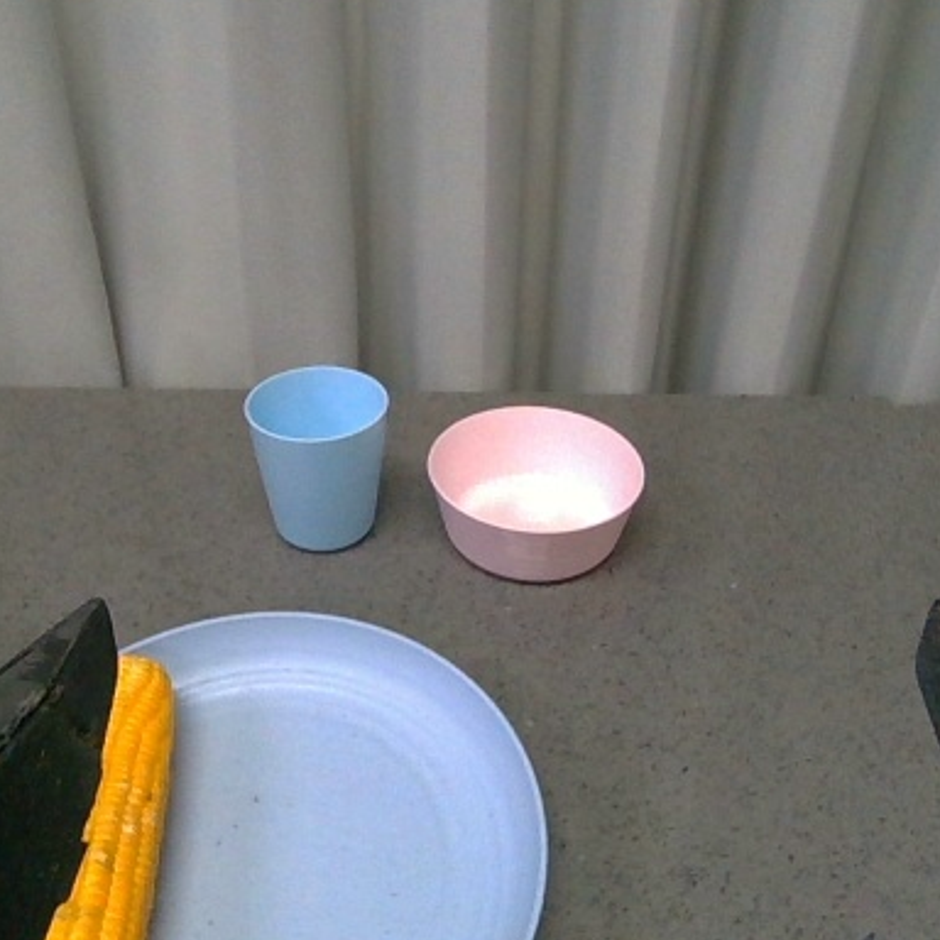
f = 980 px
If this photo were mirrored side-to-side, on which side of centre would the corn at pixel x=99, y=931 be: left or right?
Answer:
right
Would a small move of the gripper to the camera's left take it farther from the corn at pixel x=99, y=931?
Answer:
no
